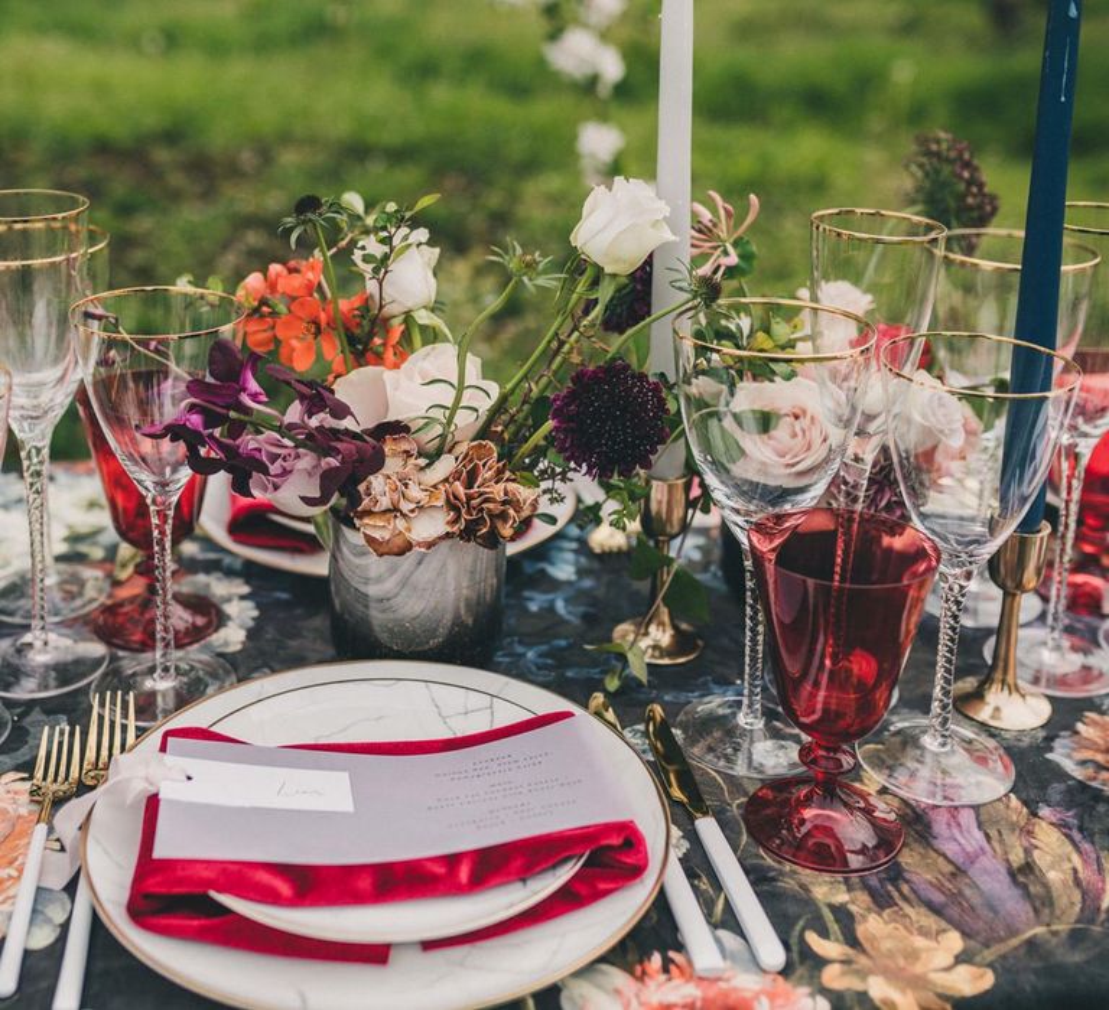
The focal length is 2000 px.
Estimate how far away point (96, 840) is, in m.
0.939
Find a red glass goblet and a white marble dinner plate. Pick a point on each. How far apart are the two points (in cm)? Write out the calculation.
Red glass goblet: pixel (836, 673), depth ≈ 96.0 cm
White marble dinner plate: pixel (318, 560), depth ≈ 127.4 cm
Gap across the image ≈ 29.0 cm
Depth gap = 127.4 − 96.0 = 31.4 cm
Straight-line distance = √(gap across the image² + depth gap²) = √(29.0² + 31.4²) = 42.7 cm
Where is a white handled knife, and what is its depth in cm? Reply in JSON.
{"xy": [714, 843], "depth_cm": 98.6}
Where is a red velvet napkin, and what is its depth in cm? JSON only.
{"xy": [357, 885], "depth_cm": 90.5}
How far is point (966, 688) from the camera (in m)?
1.163
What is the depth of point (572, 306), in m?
1.099
